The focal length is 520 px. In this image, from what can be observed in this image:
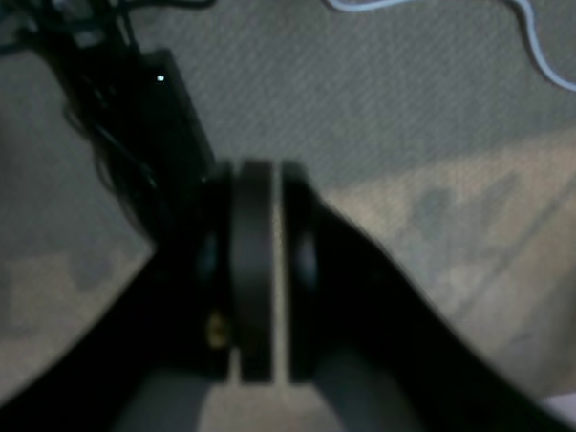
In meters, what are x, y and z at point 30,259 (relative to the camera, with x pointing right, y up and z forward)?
(-0.357, -0.061, 0.712)

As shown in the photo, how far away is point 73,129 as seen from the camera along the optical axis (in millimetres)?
616

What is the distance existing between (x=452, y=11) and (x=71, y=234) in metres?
0.543

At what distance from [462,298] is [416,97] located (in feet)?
1.206

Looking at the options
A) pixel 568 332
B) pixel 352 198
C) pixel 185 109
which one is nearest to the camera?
pixel 185 109

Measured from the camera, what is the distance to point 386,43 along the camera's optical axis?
591mm

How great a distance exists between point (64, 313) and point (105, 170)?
25.9cm

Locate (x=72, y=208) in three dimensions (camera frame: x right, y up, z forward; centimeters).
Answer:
(-28.2, 0.9, 67.6)

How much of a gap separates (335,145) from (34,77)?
0.355 m

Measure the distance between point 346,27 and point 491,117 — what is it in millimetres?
224

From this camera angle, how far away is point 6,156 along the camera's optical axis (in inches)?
24.55

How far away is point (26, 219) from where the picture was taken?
26.63 inches

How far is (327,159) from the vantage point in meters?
0.669

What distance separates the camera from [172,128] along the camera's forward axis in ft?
1.813

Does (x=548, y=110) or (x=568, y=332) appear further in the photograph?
(x=568, y=332)

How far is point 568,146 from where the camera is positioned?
2.298 ft

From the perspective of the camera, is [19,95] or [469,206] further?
[469,206]

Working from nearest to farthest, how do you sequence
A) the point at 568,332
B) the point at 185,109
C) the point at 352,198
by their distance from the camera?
the point at 185,109, the point at 352,198, the point at 568,332

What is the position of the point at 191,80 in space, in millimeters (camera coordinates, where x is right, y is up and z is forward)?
(-108, 150, 588)

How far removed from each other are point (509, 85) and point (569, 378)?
63.7 centimetres

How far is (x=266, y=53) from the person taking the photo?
1.904ft

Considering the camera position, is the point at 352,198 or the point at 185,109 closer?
the point at 185,109

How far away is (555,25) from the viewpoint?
23.58 inches
